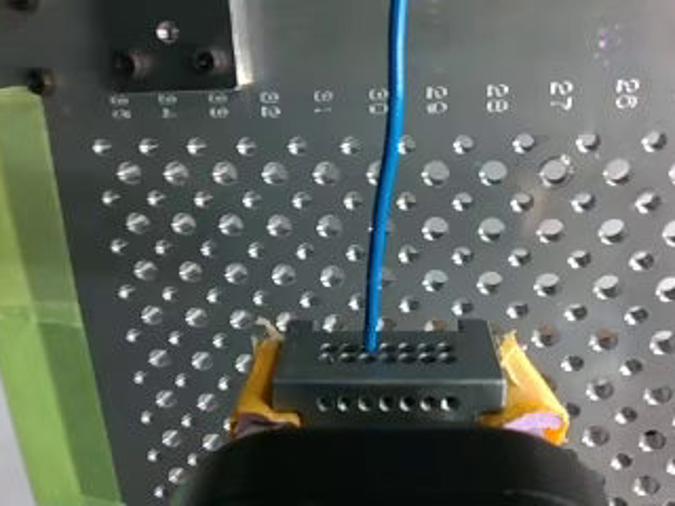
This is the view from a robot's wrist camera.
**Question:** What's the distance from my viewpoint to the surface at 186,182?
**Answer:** 250 millimetres.

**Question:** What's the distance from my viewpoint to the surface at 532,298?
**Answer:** 226 millimetres.

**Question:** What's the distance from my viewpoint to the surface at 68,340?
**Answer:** 290 millimetres.

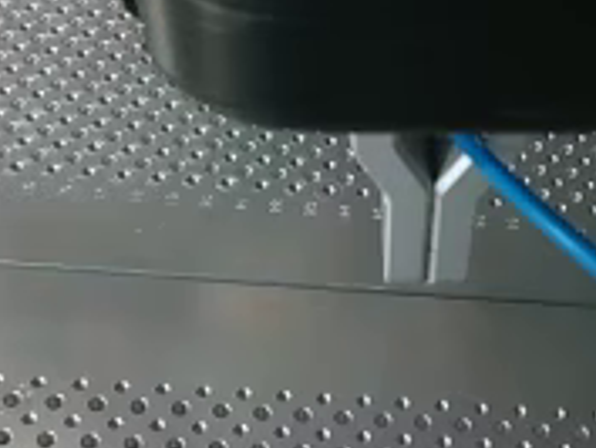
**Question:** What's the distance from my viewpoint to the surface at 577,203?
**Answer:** 610 millimetres.

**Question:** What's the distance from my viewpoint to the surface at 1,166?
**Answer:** 596 millimetres.

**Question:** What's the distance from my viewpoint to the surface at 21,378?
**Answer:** 510 millimetres.

